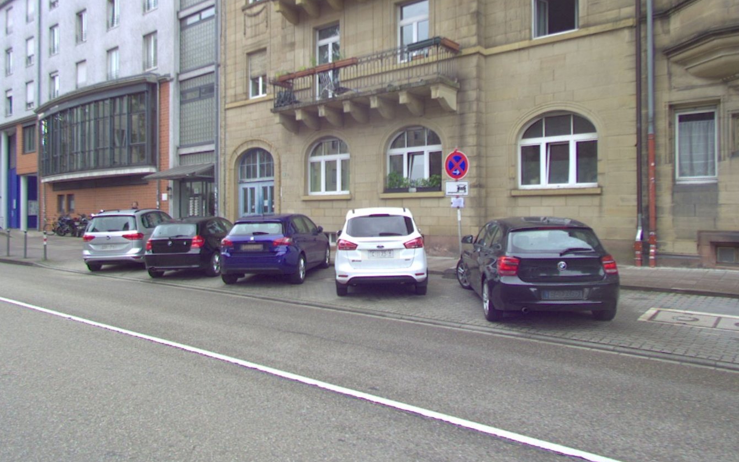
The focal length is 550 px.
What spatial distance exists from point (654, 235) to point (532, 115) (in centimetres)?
395

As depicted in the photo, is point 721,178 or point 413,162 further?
point 413,162

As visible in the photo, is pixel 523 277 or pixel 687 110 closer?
pixel 523 277

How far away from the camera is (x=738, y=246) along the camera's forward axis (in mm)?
11831

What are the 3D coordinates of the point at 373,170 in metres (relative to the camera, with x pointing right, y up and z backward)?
(0.09, 1.79, -16.69)

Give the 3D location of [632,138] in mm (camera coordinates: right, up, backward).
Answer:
(5911, 2029, -12735)

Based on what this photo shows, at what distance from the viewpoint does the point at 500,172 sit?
1467 centimetres

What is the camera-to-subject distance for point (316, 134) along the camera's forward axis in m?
18.0

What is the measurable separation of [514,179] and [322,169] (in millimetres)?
6557

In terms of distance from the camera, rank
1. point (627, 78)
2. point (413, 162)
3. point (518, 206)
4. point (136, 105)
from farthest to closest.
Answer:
1. point (136, 105)
2. point (413, 162)
3. point (518, 206)
4. point (627, 78)

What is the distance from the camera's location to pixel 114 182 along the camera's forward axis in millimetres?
27215

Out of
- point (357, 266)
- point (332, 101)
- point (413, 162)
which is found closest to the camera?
point (357, 266)

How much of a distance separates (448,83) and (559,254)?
319 inches

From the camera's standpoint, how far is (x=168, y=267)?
12481 millimetres

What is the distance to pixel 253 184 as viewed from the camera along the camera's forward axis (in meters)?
21.1

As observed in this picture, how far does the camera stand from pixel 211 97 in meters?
22.8

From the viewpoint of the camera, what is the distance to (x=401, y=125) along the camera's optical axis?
1602cm

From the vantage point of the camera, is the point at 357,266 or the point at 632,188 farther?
the point at 632,188

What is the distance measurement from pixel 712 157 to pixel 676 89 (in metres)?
1.59

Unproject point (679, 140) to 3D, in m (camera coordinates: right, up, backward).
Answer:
(6.76, 1.94, -12.44)

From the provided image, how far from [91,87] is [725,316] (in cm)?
2999

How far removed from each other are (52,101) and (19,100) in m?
8.97

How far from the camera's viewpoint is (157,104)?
80.5 ft
